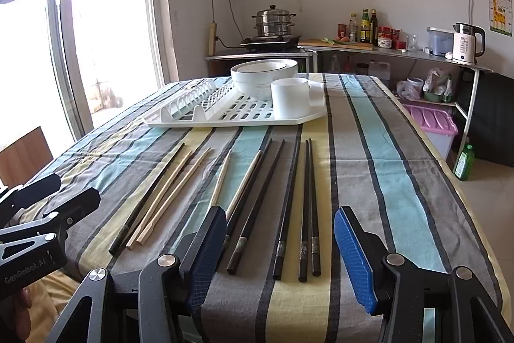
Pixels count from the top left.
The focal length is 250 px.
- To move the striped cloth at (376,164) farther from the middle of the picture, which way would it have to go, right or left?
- right
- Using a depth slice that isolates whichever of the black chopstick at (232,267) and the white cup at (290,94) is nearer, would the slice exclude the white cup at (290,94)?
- yes
